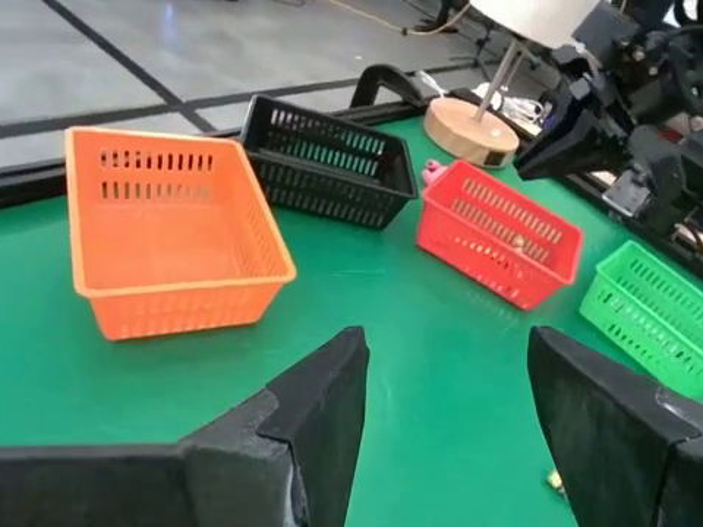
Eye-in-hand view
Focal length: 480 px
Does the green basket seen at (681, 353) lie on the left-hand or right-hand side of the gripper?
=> Right.
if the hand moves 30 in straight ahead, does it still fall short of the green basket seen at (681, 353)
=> No.
